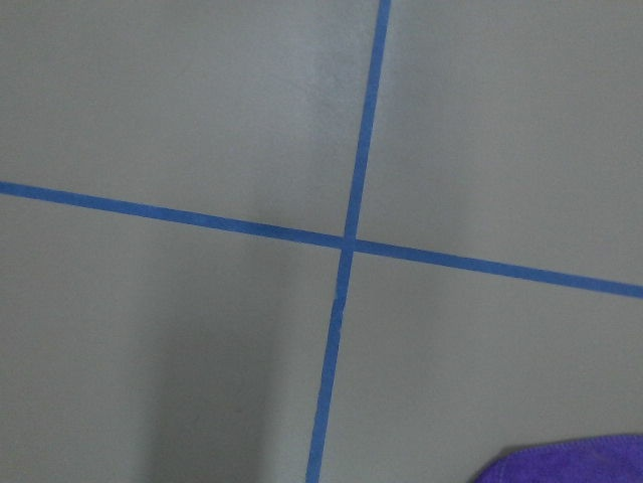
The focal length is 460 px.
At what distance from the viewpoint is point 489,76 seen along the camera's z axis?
39.4cm

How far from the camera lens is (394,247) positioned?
1.217ft

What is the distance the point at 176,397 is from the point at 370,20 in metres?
0.345

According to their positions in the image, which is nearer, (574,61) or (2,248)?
(2,248)

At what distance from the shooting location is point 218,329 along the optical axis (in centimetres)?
35.8

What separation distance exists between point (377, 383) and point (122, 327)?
200 millimetres

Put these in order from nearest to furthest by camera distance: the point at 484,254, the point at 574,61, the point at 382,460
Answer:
the point at 382,460, the point at 484,254, the point at 574,61

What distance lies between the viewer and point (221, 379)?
353 millimetres

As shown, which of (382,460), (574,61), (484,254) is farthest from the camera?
(574,61)

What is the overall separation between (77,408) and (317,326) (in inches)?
7.45

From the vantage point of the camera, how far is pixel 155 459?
0.343 metres

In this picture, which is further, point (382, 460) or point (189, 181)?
point (189, 181)

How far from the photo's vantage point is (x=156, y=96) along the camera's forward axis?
384mm

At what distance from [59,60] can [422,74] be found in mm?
304

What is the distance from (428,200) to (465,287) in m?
0.075

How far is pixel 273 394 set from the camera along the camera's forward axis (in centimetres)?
35.2

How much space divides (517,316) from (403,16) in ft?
0.878

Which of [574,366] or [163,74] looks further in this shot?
[163,74]

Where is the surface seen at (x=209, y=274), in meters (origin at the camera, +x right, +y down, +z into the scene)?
(-0.089, 0.027, 0.364)

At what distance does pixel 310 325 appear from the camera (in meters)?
0.360

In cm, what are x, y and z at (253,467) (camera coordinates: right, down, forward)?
(-5.1, 16.8, 34.4)

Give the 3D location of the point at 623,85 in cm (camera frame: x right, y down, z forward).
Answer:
(25.7, -13.3, 39.6)

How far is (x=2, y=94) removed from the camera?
1.253 feet
